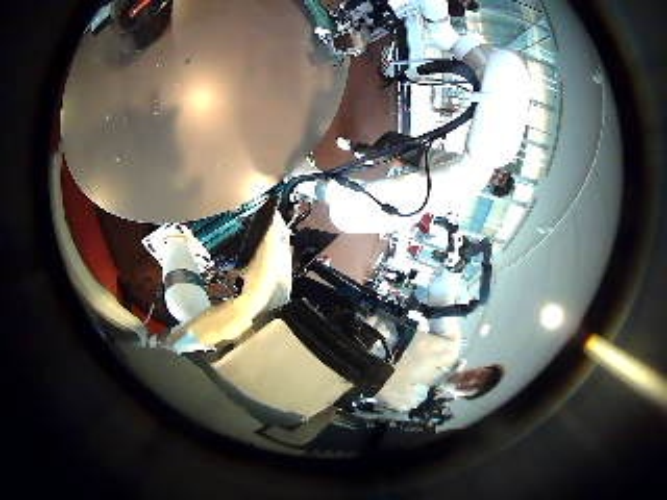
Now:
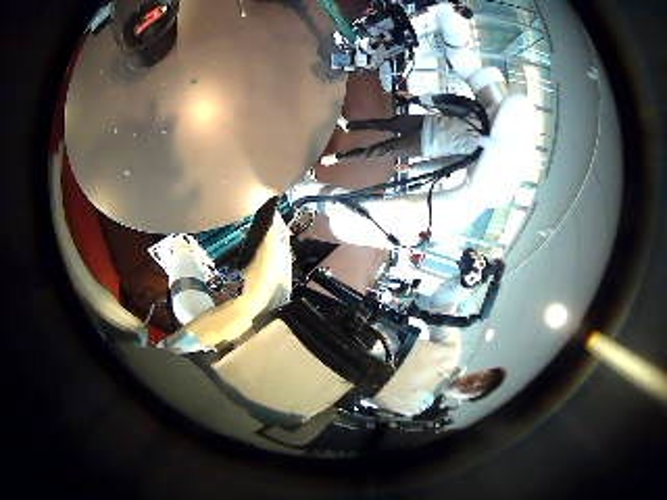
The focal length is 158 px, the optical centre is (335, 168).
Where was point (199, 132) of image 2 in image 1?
[191, 115]
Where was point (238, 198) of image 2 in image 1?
[238, 187]
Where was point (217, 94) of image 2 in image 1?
[215, 76]
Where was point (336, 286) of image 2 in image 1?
[334, 276]
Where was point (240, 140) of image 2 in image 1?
[235, 123]
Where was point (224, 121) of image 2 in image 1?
[217, 104]
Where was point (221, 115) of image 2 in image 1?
[220, 98]
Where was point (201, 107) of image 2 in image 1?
[198, 90]
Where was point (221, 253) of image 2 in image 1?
[217, 242]
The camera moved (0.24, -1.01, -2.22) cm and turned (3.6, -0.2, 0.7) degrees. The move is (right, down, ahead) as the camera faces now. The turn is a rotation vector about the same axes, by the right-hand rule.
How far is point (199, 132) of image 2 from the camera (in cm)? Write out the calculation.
In image 1: (191, 115)
Lens distortion: too large to triangulate
Depth by eye ≈ 24.4 cm
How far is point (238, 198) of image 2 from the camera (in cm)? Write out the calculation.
In image 1: (238, 187)
Lens distortion: too large to triangulate
Depth by eye ≈ 33.2 cm
